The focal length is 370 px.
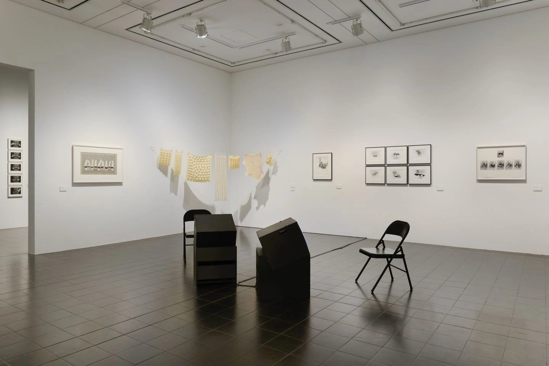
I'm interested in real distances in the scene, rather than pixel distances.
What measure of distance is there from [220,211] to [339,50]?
16.6 feet

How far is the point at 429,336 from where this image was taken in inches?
126

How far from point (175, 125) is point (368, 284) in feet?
20.0

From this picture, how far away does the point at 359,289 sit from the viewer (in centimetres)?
452

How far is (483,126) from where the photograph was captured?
22.8ft

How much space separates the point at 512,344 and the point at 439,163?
4841 mm

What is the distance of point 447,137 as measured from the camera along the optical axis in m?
7.30

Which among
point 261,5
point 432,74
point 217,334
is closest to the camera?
point 217,334

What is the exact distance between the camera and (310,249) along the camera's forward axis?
7.02 m

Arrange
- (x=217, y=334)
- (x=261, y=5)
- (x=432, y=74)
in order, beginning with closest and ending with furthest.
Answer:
(x=217, y=334) → (x=261, y=5) → (x=432, y=74)

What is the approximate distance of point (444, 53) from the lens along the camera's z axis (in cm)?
732

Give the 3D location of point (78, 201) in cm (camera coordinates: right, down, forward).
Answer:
(-370, 36, 700)

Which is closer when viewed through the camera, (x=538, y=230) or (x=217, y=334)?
(x=217, y=334)

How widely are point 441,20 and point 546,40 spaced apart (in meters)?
1.76

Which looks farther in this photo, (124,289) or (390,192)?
(390,192)

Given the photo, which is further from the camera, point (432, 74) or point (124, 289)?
point (432, 74)

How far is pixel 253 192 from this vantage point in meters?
10.0

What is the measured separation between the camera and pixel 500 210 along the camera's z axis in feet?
22.2

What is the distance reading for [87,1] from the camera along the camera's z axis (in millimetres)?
6062

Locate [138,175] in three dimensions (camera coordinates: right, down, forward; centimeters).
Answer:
(-295, -16, 807)

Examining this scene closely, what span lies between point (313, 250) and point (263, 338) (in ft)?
12.5

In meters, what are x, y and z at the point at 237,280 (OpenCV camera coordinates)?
(-0.49, 1.29, 4.94)

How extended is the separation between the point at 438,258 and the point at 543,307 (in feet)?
7.57
